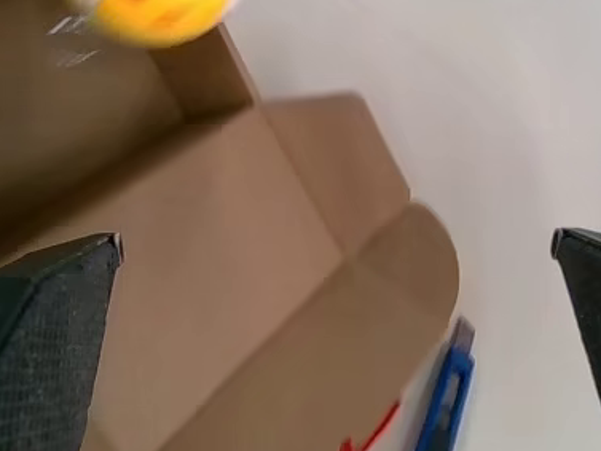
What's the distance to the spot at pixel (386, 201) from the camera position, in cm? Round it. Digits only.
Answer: 31
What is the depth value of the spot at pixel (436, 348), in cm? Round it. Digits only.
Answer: 28
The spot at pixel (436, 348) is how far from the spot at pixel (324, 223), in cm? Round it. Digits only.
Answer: 8
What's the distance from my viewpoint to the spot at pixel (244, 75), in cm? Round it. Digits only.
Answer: 28
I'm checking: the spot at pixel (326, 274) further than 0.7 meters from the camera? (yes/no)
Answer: no
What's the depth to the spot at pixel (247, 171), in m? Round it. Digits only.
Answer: 0.27
